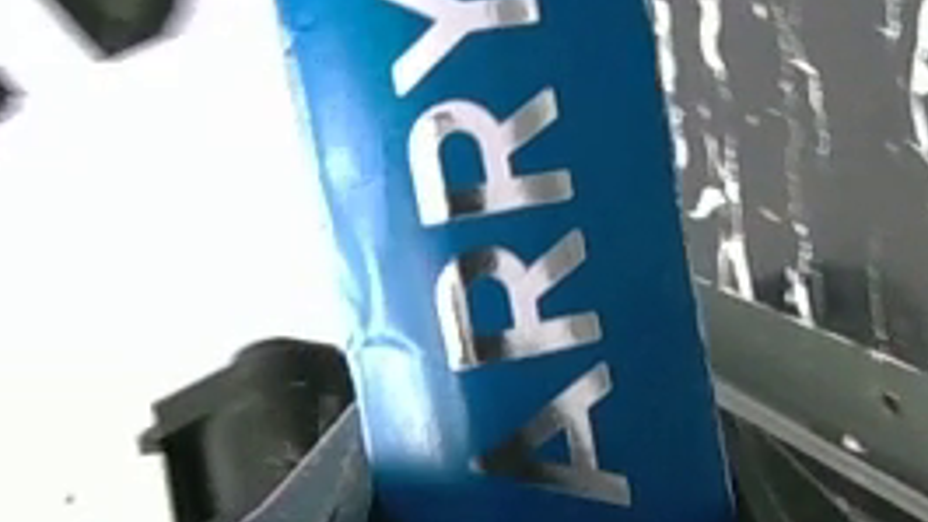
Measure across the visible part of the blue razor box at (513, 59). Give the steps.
True size ~ 2.9 cm
Edges: (303, 101), (650, 32)
Size in pixels = sqrt((650 - 303)**2 + (101 - 32)**2) = 354 px
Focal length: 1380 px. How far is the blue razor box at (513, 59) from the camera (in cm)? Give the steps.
Depth = focal length * true size / size in pixels = 1380 * 2.9 / 354 = 11.3 cm
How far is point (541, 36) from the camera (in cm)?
11.1
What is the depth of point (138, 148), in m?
0.764
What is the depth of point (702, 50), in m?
0.398
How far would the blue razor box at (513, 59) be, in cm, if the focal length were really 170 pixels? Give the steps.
Depth = focal length * true size / size in pixels = 170 * 2.9 / 354 = 1.4 cm
